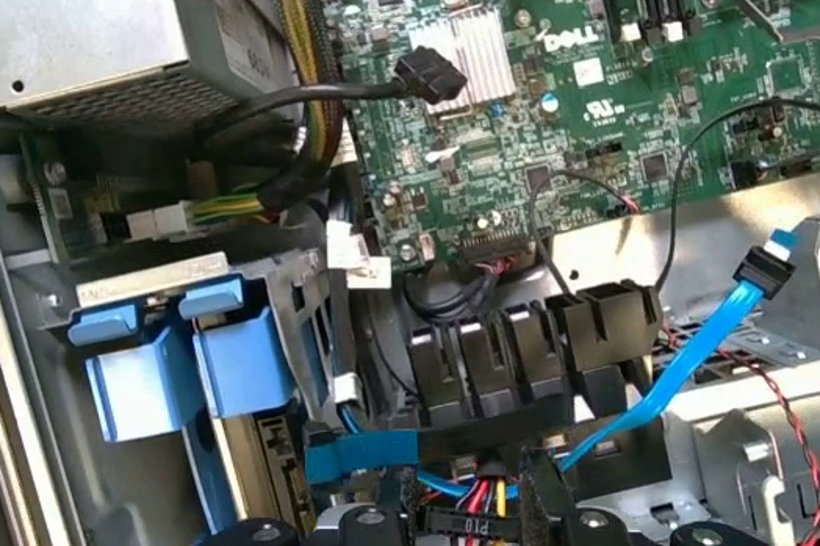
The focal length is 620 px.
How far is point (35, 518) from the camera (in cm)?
16.5
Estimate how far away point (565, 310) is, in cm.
24.0
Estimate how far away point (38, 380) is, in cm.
17.1
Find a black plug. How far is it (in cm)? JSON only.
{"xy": [429, 77], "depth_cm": 23.7}
